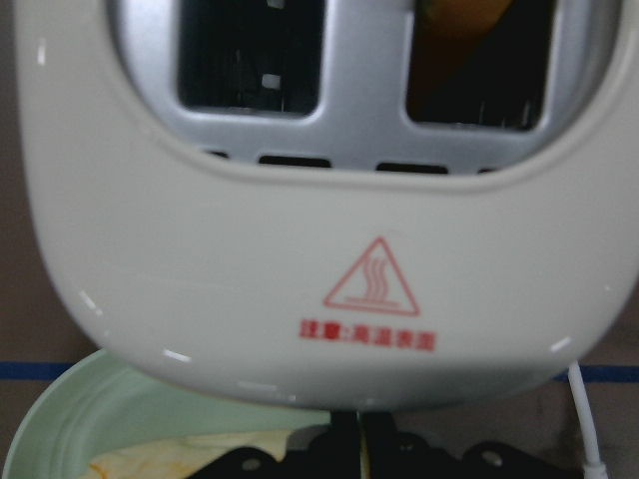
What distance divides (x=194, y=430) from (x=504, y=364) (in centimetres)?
20.3

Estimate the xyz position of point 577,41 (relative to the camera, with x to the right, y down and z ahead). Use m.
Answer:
(0.047, -0.036, 0.084)

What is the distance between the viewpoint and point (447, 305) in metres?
0.087

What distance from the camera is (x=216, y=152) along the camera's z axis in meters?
0.086

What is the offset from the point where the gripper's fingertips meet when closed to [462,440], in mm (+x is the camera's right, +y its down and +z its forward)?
(67, 55, 100)

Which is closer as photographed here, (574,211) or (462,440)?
(574,211)

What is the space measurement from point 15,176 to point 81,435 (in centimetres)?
14.0

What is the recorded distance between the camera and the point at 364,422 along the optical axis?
0.130 m

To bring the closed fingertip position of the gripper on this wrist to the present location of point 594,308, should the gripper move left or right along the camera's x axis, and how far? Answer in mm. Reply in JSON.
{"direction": "right", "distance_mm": 41}

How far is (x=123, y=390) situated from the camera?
9.60 inches

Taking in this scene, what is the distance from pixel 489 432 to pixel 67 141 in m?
0.258

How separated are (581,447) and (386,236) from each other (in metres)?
0.253

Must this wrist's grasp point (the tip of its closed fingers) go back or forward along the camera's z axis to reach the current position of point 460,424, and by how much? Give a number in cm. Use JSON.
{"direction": "forward", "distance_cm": 9.8}

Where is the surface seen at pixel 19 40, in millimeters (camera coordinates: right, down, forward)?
(-54, -36, 82)

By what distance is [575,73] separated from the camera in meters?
0.085

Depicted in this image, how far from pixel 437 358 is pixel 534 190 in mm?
36

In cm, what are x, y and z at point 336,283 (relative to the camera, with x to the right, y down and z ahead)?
(0.3, 0.8, 8.6)

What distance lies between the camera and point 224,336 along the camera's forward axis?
0.087 m

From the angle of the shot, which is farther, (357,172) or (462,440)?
(462,440)

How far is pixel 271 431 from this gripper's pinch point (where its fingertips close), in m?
0.104

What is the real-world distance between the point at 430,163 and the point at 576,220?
2.9 centimetres

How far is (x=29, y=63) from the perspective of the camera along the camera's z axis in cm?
8.1

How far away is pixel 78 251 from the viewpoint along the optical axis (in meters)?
0.086

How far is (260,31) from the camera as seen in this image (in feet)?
0.376

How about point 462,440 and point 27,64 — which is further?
point 462,440
